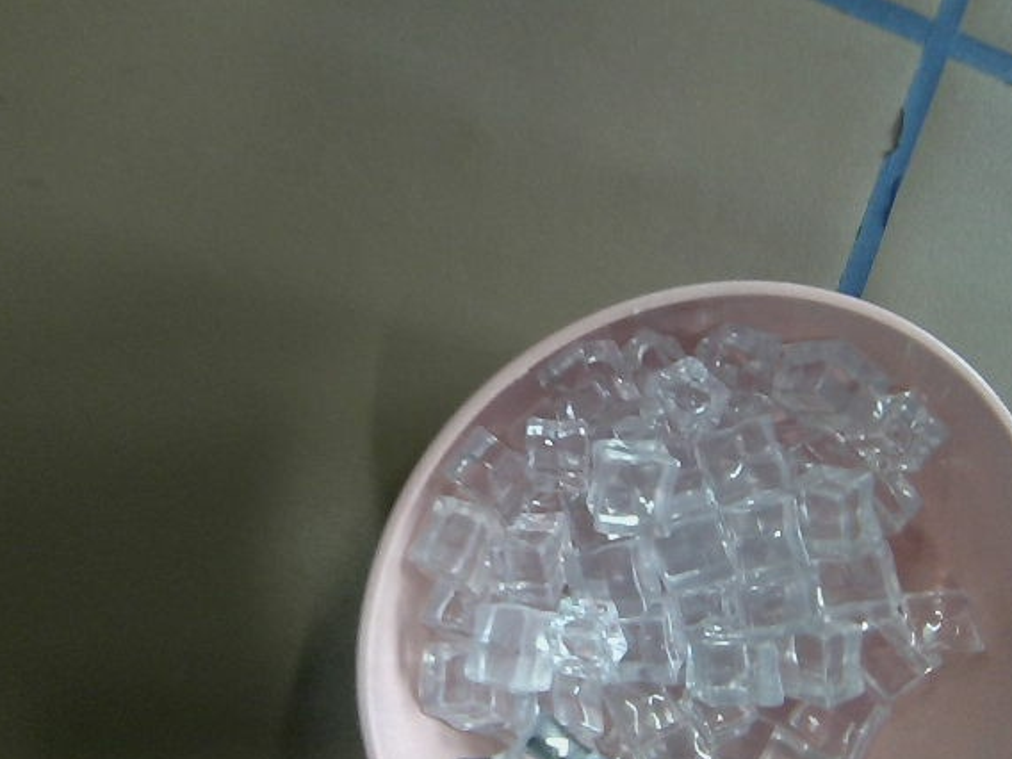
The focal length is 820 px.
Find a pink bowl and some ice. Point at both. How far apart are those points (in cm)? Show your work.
Pink bowl: at (961, 738), depth ≈ 25.5 cm
Ice: at (633, 474), depth ≈ 25.0 cm
Difference across the image ≈ 13.2 cm
Depth difference = 25.5 - 25.0 = 0.5 cm
Distance = √(difference across the image² + depth difference²) = √(13.2² + 0.5²) = 13.2 cm
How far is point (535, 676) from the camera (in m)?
0.255
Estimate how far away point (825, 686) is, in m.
0.266
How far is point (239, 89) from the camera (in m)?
0.283
